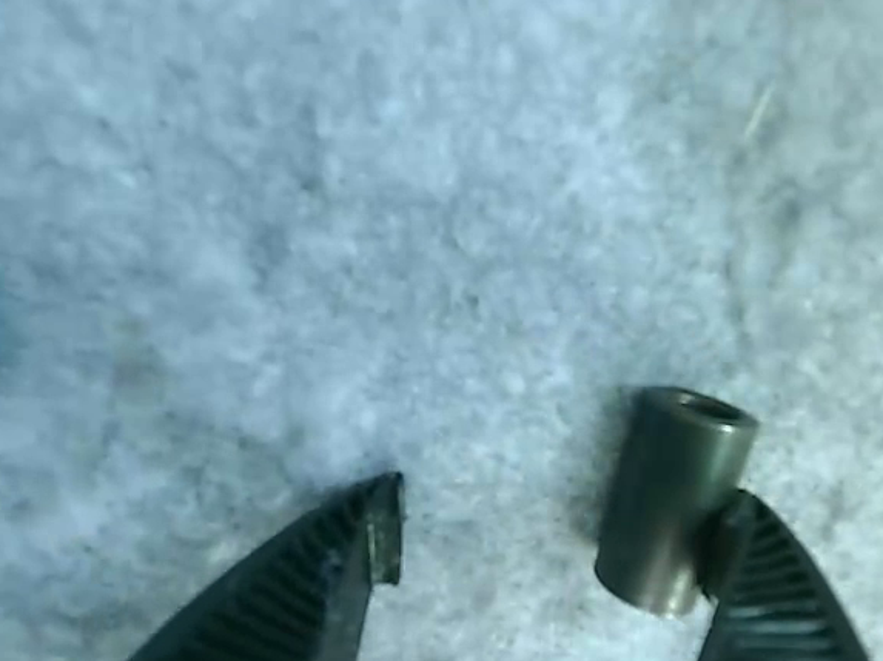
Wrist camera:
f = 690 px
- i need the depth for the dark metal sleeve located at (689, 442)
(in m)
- 0.103 metres.
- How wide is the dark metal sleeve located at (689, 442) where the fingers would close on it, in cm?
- I'd estimate 1.6 centimetres.
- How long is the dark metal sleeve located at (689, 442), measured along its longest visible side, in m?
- I'd say 0.036 metres.
